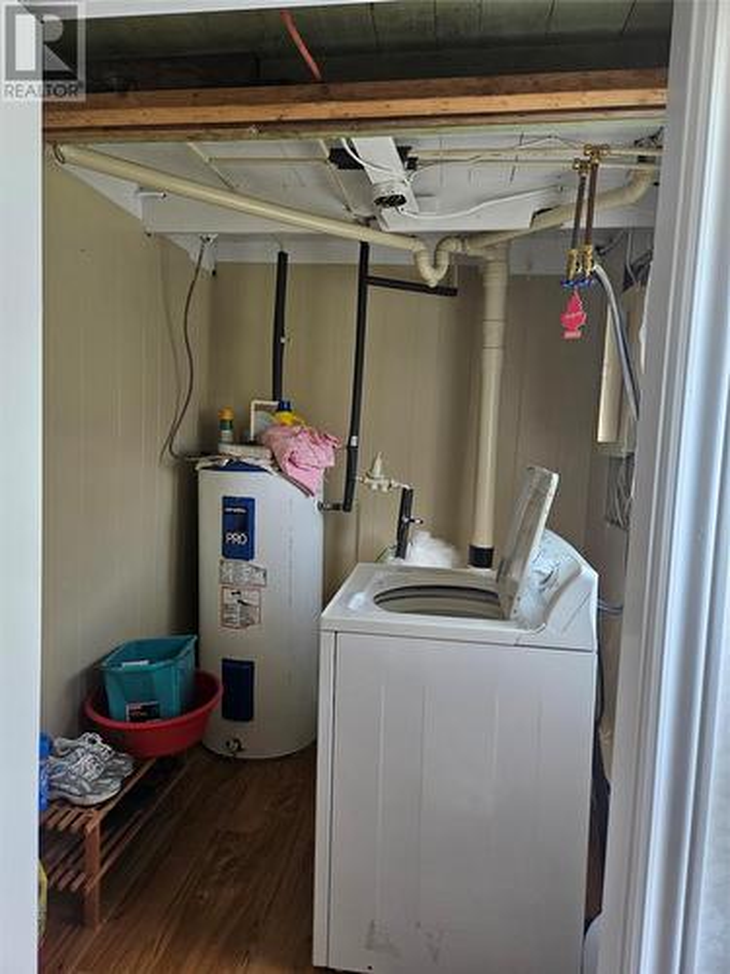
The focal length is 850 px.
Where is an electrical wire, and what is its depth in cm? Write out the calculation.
Position in the image: (189, 361)
Edges: (174, 458), (201, 238)
Size in pixels = √((201 − 174)² + (458 − 238)²) = 222 px
Actual size ≈ 86.1 cm
Depth = focal length × actual size ÷ size in pixels = 850 × 86.1 ÷ 222 = 329.7 cm
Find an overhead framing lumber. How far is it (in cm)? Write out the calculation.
Position in the image: (353, 104)
Edges: (43, 121), (662, 92)
Size in pixels = √((662 − 43)² + (121 − 92)²) = 620 px
Actual size ≈ 131.2 cm
Depth = focal length × actual size ÷ size in pixels = 850 × 131.2 ÷ 620 = 179.9 cm
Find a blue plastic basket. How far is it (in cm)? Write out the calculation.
Position in the image: (150, 678)
Edges: (108, 704), (193, 651)
Size in pixels = √((193 − 108)² + (704 − 651)²) = 100 px
Actual size ≈ 32.3 cm
Depth = focal length × actual size ÷ size in pixels = 850 × 32.3 ÷ 100 = 274.5 cm
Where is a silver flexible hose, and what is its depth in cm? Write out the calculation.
Position in the image: (621, 341)
Edges: (598, 263), (637, 421)
Size in pixels = √((637 − 598)² + (421 − 263)²) = 163 px
Actual size ≈ 40.1 cm
Depth = focal length × actual size ÷ size in pixels = 850 × 40.1 ÷ 163 = 209.1 cm
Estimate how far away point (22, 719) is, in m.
1.49
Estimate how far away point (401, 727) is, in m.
2.13
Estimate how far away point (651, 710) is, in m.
1.32
